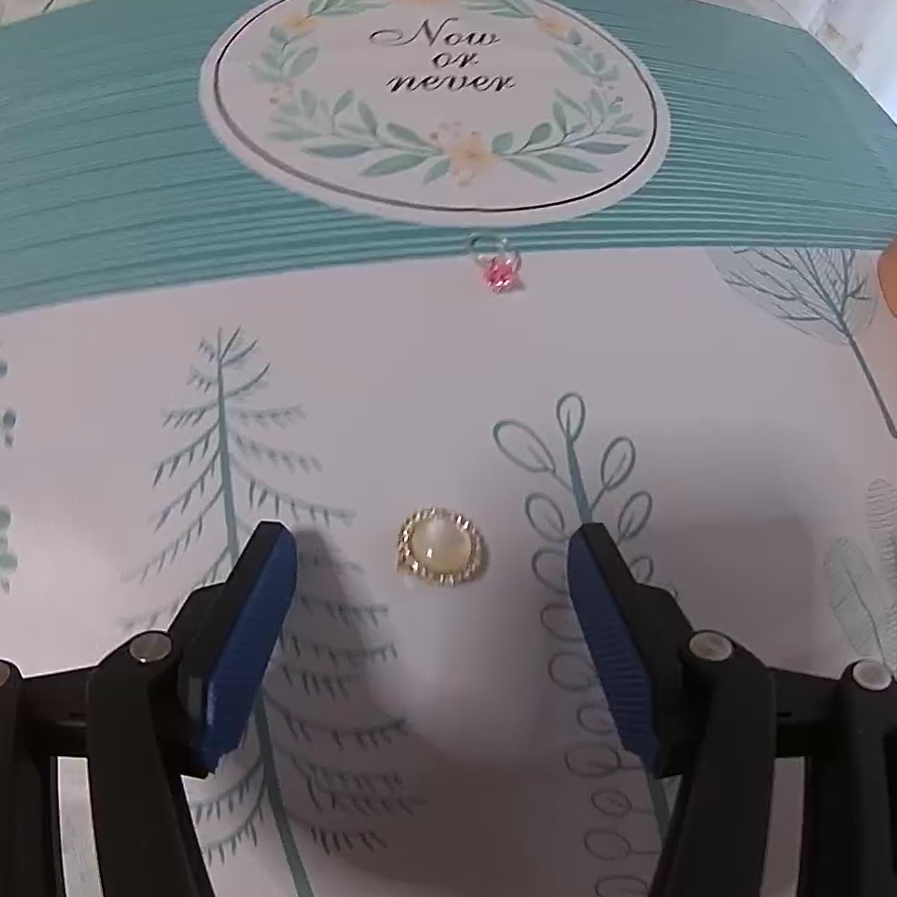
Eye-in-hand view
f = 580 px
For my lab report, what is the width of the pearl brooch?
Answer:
around 0.8 inches
